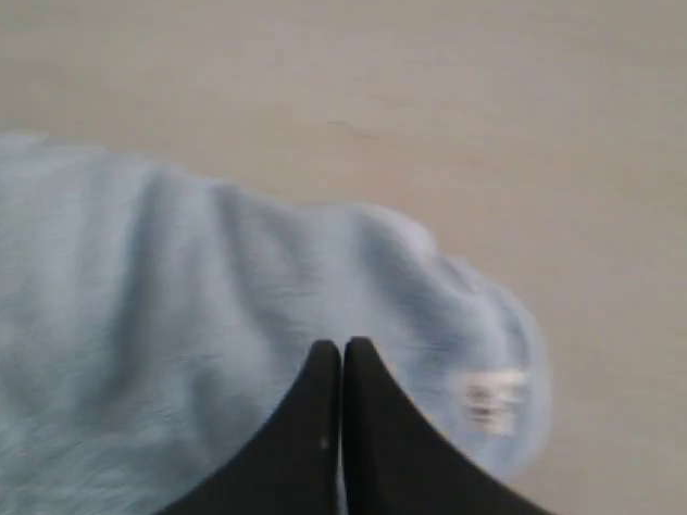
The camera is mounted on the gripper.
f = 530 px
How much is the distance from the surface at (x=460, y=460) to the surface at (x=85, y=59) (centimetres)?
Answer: 31.0 centimeters
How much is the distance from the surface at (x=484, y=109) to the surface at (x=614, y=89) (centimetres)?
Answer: 7.0 centimeters
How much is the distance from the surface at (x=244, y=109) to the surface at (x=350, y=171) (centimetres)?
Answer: 6.9 centimeters
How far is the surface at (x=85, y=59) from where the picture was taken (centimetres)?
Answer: 29.9 centimeters
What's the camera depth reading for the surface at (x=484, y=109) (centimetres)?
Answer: 28.3 centimeters
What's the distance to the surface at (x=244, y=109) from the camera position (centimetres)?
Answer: 28.7 centimeters
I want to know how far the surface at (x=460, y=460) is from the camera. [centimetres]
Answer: 7.3 centimeters
